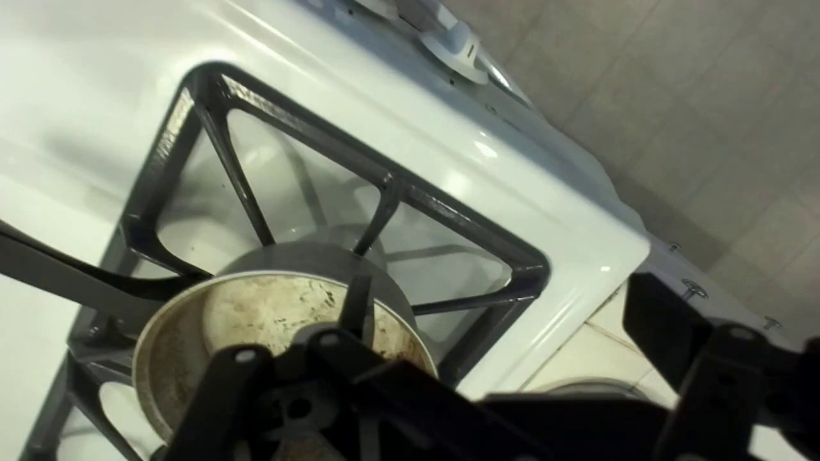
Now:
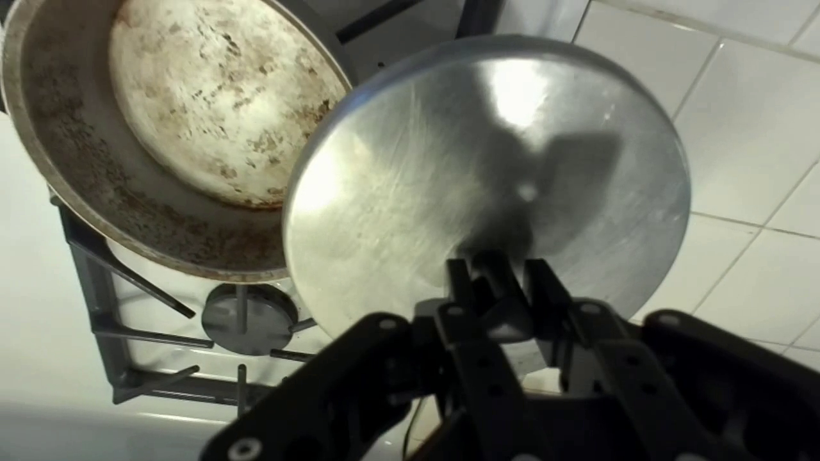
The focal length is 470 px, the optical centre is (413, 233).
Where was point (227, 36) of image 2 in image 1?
[329, 292]
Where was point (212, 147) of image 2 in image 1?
hidden
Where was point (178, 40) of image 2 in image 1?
[288, 283]
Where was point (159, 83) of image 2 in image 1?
[250, 304]
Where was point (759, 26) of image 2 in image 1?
hidden
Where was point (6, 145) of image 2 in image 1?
hidden
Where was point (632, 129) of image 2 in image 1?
out of view
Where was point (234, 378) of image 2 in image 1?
out of view
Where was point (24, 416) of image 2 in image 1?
out of view
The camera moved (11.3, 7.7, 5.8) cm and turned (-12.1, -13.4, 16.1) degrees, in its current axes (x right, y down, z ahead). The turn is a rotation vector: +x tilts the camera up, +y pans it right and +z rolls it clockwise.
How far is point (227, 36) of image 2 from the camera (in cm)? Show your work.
Match in image 1: (329, 292)
Lens distortion: small
Corrected for the turn = (329, 292) rotated by (12.1, 13.4, -16.1) degrees = (444, 198)
Parallax in x = 444 - 227 = 217 px
Pixels from centre = 444 - 413 = 31 px
Depth = (focal length * move right - pixels from centre * move ahead) / parallax = (470 * 11.3 - 31 * 5.8) / 217 = (5311 - 179.8) / 217 = 5131.2 / 217 = 23.6 cm
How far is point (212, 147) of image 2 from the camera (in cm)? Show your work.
Match in image 1: hidden, so can't triangulate
Estimated depth: about 27.3 cm
